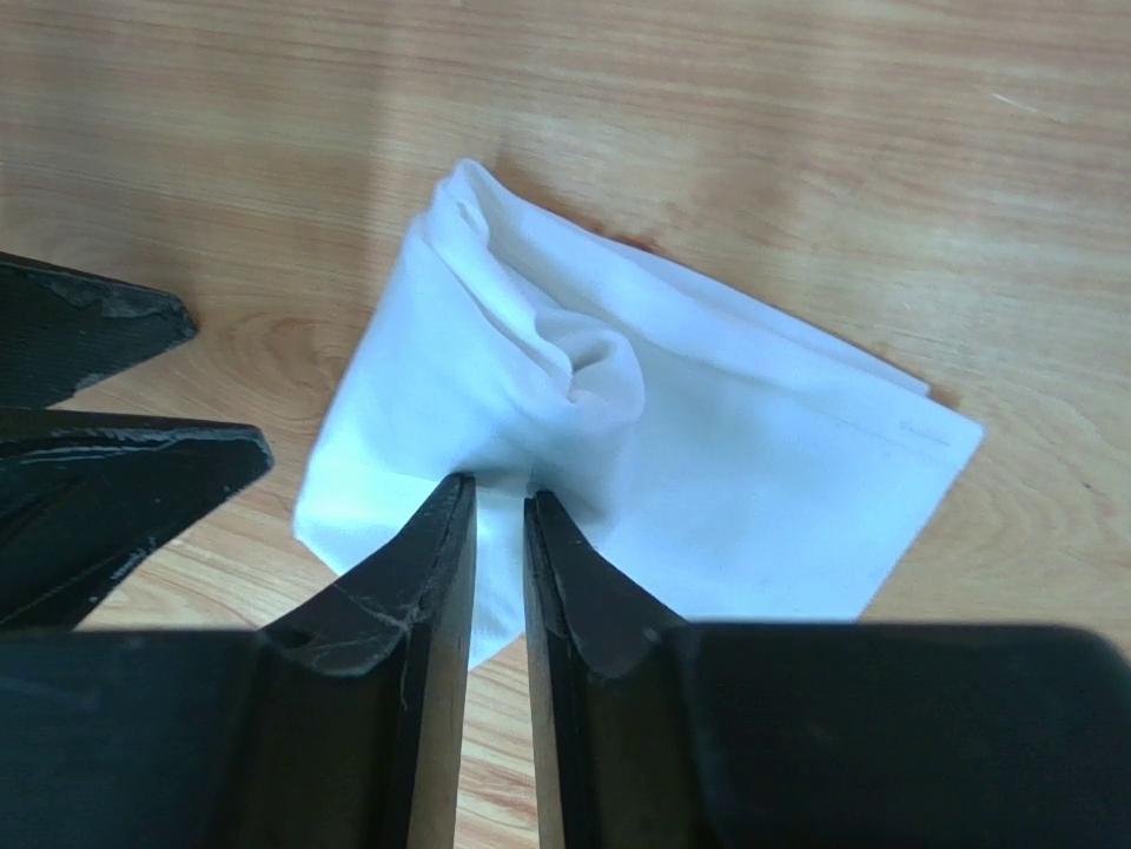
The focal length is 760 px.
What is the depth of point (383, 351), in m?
0.148
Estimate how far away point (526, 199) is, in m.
0.145
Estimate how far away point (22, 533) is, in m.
0.120
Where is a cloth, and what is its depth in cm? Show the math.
Position in the image: (747, 443)
Edge pixels: (354, 357), (865, 606)
Size in the image = √((865 − 354)² + (606 − 357)²) = 568 px
Real size ≈ 11.3 cm
Depth = focal length × real size / size in the image = 760 × 11.3 / 568 = 15.1 cm
